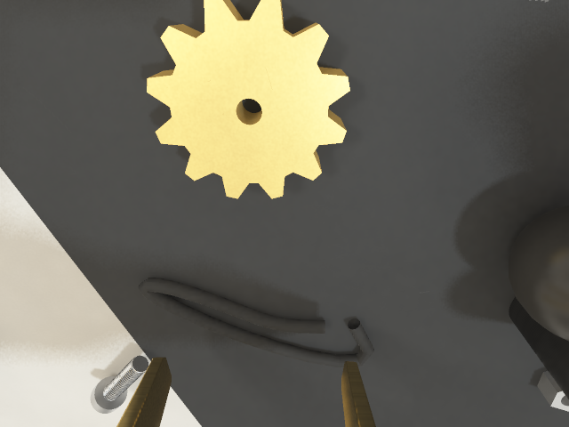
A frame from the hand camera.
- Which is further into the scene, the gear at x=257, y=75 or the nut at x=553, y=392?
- the nut
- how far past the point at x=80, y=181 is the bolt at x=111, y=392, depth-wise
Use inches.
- approximately 1.7 inches
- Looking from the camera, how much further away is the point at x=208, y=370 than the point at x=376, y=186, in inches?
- approximately 2.1 inches
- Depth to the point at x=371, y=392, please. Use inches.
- approximately 6.7 inches
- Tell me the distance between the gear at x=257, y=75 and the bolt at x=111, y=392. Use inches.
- approximately 6.1 inches
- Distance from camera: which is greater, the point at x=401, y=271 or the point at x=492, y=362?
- the point at x=492, y=362
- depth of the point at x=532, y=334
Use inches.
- approximately 4.8 inches
